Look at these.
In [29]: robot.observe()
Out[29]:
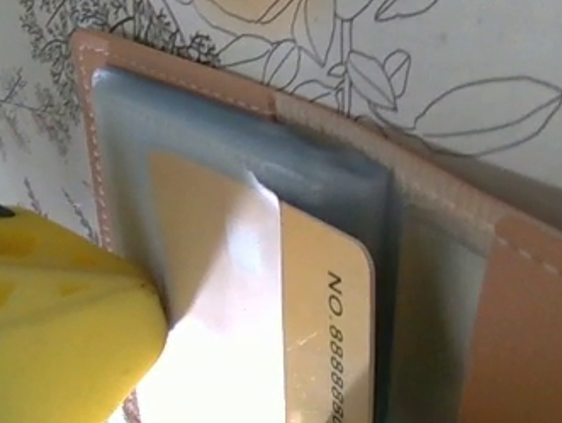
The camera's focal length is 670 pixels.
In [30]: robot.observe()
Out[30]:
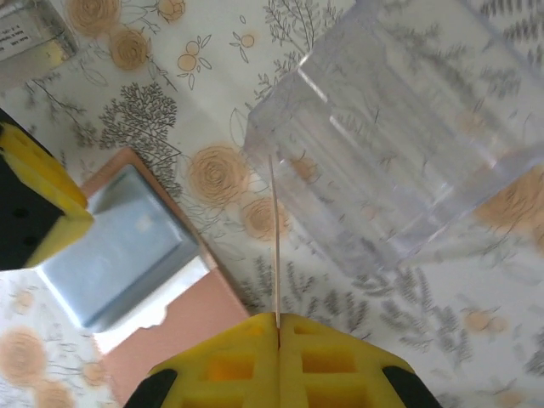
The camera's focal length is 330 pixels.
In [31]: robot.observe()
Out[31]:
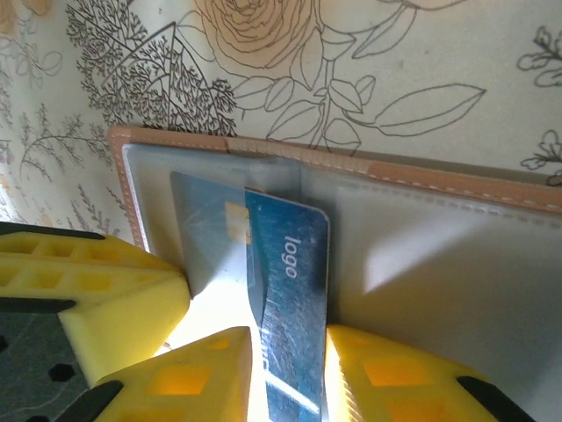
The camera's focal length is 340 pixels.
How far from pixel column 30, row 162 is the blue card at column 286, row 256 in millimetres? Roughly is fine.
190 millimetres.
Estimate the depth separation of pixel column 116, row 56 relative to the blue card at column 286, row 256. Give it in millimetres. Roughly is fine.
28 millimetres.
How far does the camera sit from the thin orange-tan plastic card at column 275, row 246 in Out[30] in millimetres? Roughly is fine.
193 millimetres.
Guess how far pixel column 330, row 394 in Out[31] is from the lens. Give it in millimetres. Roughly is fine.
82 millimetres.
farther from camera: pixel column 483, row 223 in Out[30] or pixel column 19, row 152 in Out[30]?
Pixel column 483, row 223 in Out[30].
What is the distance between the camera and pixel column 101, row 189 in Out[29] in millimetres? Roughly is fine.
160 millimetres.
